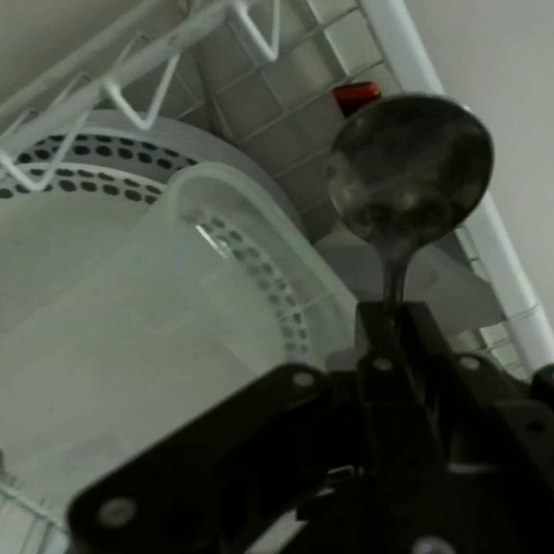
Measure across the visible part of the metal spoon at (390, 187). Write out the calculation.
Actual span ~ 4.6 cm
Edge pixels: (352, 233), (460, 104)
Span in the image = sqrt((460 - 352)**2 + (233 - 104)**2) = 168 px
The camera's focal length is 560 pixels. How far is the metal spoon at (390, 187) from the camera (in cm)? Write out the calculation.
Distance = focal length * actual span / span in the image = 560 * 4.6 / 168 = 15.3 cm
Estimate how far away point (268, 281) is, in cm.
31.9
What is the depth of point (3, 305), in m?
0.353
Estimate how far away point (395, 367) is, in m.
0.127
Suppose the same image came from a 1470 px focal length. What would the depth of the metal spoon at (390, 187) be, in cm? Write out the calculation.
Distance = focal length * actual span / span in the image = 1470 * 4.6 / 168 = 40.2 cm
